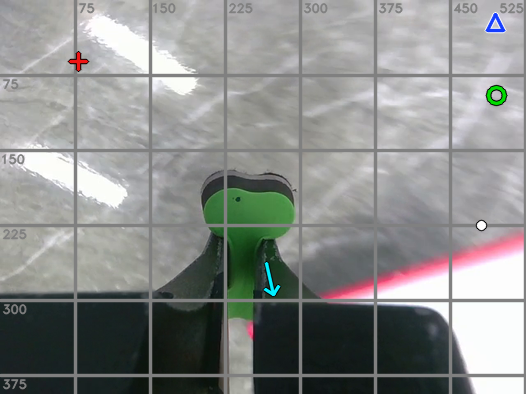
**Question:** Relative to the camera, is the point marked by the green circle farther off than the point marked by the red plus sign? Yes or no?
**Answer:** yes

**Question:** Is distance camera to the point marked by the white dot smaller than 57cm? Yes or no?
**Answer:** yes

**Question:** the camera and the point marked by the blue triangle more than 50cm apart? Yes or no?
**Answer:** no

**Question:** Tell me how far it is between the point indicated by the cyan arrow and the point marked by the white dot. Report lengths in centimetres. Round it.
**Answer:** about 41cm

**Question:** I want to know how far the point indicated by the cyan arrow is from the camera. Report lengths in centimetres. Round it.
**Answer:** about 8cm

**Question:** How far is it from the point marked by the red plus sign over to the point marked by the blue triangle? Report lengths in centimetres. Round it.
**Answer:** about 38cm

